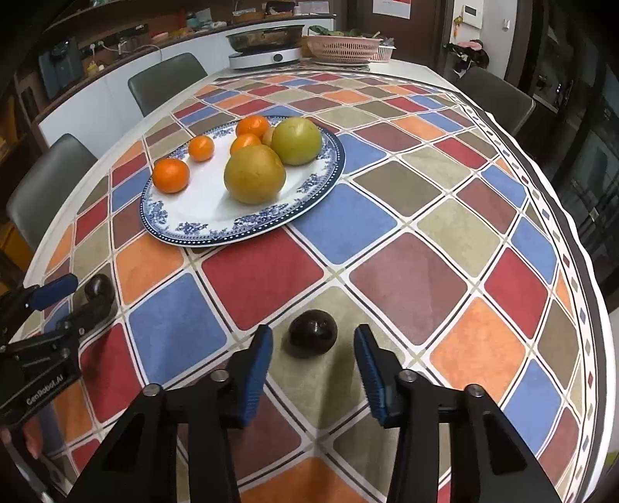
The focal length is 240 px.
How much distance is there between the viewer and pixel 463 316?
138 mm

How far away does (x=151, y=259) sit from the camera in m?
0.170

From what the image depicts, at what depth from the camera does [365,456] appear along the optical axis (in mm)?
98

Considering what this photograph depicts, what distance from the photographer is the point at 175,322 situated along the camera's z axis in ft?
0.466

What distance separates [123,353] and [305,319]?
14.2 centimetres

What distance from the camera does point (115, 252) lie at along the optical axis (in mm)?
178

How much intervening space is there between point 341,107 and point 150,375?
40.8cm

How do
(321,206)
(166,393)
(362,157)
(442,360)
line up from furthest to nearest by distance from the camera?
1. (362,157)
2. (321,206)
3. (442,360)
4. (166,393)

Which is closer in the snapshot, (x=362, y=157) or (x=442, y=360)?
(x=442, y=360)

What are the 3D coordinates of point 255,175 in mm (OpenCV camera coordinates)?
(-42, -66, 160)

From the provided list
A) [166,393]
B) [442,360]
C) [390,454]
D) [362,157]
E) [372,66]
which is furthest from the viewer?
[372,66]

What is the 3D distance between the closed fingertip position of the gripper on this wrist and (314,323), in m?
0.013

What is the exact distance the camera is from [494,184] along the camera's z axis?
21.7 centimetres

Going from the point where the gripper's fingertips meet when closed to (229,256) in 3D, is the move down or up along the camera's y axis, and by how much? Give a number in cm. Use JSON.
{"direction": "up", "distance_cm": 4.4}

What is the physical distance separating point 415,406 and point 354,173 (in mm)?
206

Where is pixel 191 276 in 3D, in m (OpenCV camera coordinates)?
(-0.090, 0.008, 0.161)

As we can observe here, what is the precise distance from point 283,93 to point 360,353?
459 mm

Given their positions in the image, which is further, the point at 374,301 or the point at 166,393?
the point at 374,301

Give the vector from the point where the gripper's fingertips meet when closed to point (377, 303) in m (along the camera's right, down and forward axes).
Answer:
(0.040, -0.013, 0.017)

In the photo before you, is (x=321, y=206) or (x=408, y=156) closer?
(x=321, y=206)

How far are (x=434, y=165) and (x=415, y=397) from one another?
0.819ft

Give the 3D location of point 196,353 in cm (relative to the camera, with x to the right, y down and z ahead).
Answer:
(-7.4, 5.5, 13.1)

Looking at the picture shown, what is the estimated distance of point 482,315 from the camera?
5.41 inches

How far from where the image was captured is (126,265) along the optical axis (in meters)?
0.169

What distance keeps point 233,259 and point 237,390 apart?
4.41 inches

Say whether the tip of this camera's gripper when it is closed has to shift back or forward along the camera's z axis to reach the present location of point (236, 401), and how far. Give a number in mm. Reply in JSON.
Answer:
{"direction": "back", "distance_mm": 62}

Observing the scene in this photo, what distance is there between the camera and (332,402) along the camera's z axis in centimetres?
11.6
